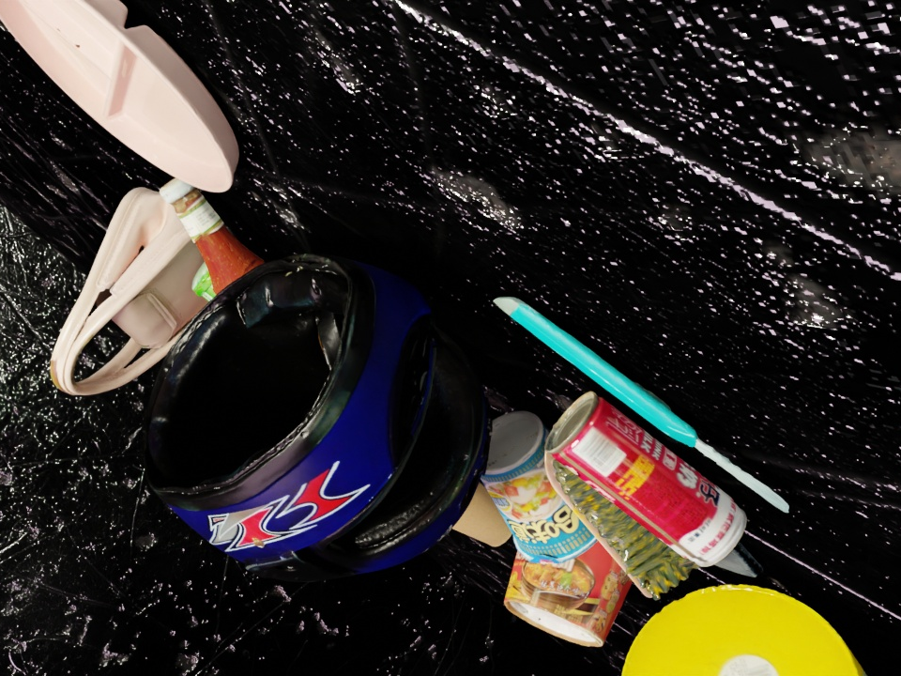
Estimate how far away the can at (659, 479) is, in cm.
59.1
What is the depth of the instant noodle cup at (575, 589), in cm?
91.8
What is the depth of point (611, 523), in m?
0.63
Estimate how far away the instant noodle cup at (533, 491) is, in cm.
75.1
